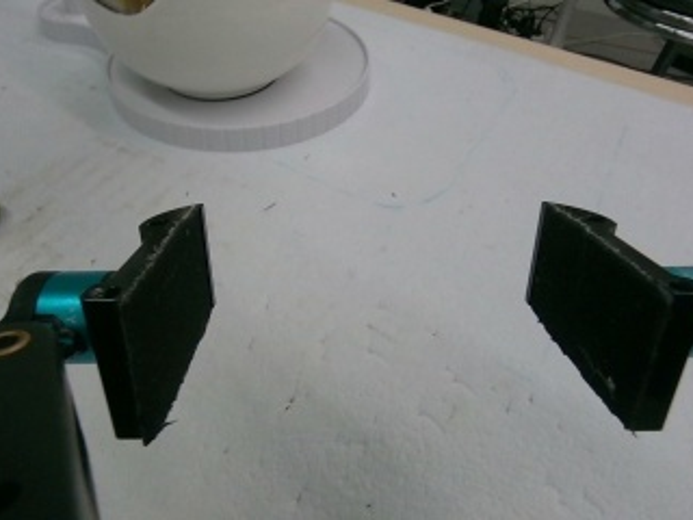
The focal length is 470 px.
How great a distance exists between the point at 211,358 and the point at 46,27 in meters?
0.308

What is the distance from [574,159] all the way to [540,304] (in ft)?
0.624

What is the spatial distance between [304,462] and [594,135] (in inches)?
9.73

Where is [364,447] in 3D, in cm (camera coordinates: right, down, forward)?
(0.6, 6.2, 15.7)

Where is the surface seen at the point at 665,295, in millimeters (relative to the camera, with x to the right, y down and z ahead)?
(50, 6, 75)

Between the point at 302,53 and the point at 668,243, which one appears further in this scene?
the point at 302,53

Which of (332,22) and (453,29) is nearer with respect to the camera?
(332,22)

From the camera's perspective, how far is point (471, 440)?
16.0 cm

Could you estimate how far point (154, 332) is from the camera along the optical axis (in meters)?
0.082

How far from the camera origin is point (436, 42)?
35.2 centimetres

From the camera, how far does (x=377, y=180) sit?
0.246 metres

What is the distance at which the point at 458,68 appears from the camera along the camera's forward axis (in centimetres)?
32.7

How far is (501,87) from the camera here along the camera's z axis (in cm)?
31.2

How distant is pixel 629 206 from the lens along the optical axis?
0.240 m

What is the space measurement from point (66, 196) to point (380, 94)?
191 mm

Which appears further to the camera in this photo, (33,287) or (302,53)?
(302,53)

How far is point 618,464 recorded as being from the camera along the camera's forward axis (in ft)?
0.516

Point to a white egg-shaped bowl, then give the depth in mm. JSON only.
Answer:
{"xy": [208, 37], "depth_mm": 218}
